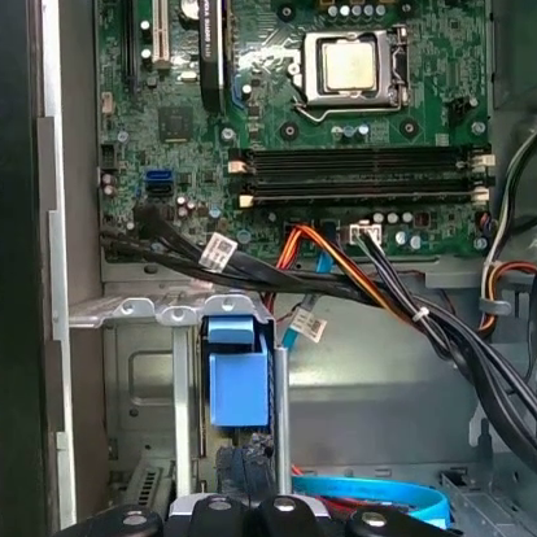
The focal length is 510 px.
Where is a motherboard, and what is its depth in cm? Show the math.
Pixel: (284, 87)
Edge pixels: (100, 105), (488, 105)
Size in pixels = 488 - 100 = 388 px
Physical size ≈ 24.4 cm
Distance from the camera = focal length * physical size / size in pixels = 510 * 24.4 / 388 = 32.1 cm
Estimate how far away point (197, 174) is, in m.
0.323
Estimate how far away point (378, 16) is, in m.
0.319
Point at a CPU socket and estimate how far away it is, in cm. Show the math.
Pixel: (348, 70)
Edge pixels: (289, 71), (406, 68)
Size in pixels = sqrt((406 - 289)^2 + (71 - 68)^2) = 117 px
Physical size ≈ 7.3 cm
Distance from the camera = focal length * physical size / size in pixels = 510 * 7.3 / 117 = 31.8 cm
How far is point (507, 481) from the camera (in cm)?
31.4
